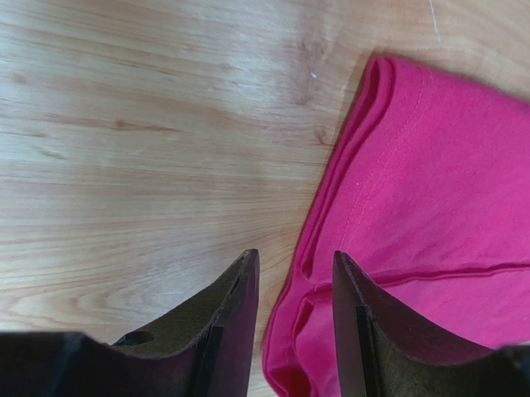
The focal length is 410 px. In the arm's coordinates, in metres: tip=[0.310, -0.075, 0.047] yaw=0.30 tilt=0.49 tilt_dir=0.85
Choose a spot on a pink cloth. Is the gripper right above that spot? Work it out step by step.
Pink cloth: at (508, 211)
Going straight down, the gripper lands at: (259, 204)
Error right in the picture ≈ 0.170 m
Error up in the picture ≈ -0.053 m
Picture right, in the arm's axes = (cos(yaw), sin(yaw)) = (cos(0.30), sin(0.30)) = (0.955, 0.296)
Picture up, in the arm's axes = (-sin(yaw), cos(yaw)) = (-0.296, 0.955)
Move = error right * picture right + error up * picture up = 0.170 * (0.955, 0.296) + (-0.053) * (-0.296, 0.955) = (0.178, 0.000) m
Target = tip + move = (0.310, -0.075) + (0.178, 0.000) = (0.488, -0.075) m
Distance to move = sqrt(0.178^2 + 0.000^2) = 0.178 m
Lined up (within 0.02 m)? 0.178 >= 0.02, so no
